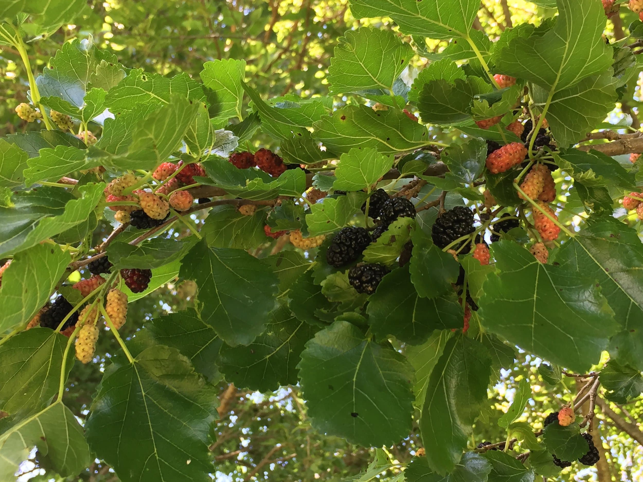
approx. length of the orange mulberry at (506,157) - 22 millimetres
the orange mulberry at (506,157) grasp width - 12 millimetres
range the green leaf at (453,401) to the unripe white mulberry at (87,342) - 194 millimetres
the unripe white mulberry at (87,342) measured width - 11 millimetres
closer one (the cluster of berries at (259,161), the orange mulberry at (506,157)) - the orange mulberry
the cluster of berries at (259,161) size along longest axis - 41 millimetres
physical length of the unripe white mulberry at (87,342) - 21 millimetres
